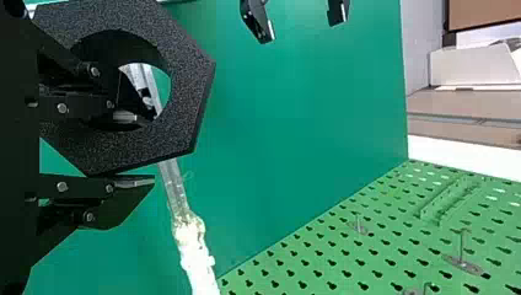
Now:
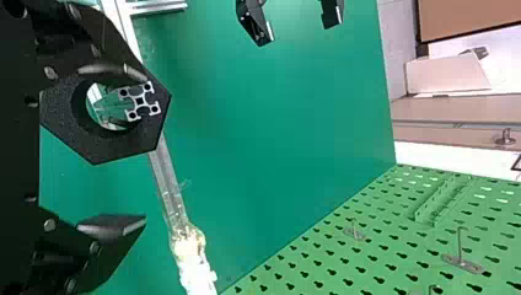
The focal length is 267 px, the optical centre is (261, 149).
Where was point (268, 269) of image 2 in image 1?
[270, 255]
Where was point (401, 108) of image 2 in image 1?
[421, 101]
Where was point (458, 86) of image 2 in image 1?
[485, 79]
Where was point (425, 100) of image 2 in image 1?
[448, 93]
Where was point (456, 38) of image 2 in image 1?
[488, 27]
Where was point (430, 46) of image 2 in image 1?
[459, 35]
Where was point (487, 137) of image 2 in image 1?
[510, 135]
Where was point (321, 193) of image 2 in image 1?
[328, 185]
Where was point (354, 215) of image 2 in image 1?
[359, 209]
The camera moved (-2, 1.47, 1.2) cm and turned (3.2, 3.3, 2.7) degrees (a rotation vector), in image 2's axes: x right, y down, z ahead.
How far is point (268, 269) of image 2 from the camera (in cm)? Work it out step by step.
Match in image 1: (270, 255)
Lens distortion: small
Without the rotation = (270, 255) rotated by (-3.2, -3.3, -2.7) degrees = (260, 272)
Disparity in x = 260 - 268 = -8 px, too small to triangulate
Estimated depth ≈ 75.6 cm
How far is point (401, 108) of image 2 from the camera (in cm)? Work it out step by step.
Match in image 1: (421, 101)
Lens distortion: small
Without the rotation = (421, 101) rotated by (-3.2, -3.3, -2.7) degrees = (398, 111)
Disparity in x = 398 - 401 = -3 px, too small to triangulate
Estimated depth ≈ 210.1 cm
